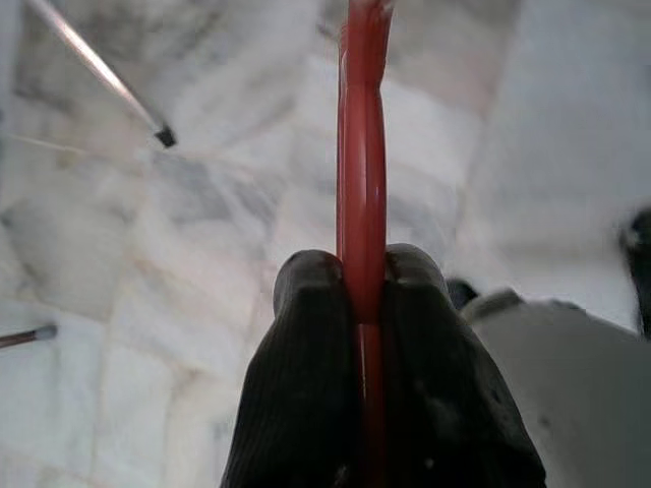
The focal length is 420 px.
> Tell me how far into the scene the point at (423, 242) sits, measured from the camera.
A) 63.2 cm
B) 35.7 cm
A) 63.2 cm
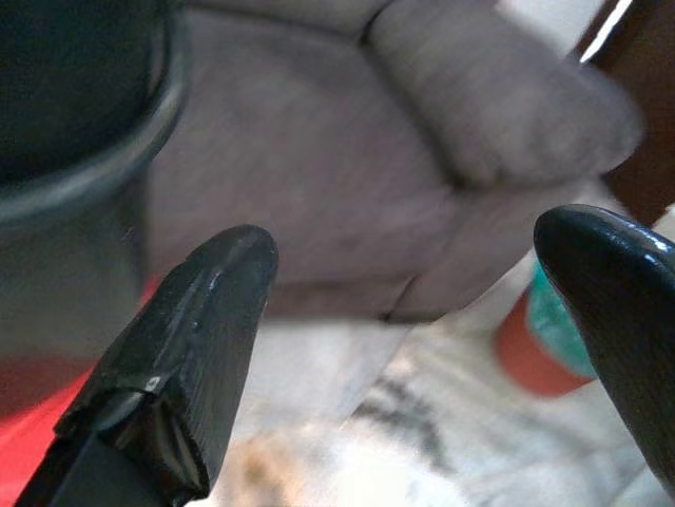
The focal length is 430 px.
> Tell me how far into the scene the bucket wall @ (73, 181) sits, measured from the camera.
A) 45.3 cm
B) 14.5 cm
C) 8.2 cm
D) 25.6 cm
B) 14.5 cm
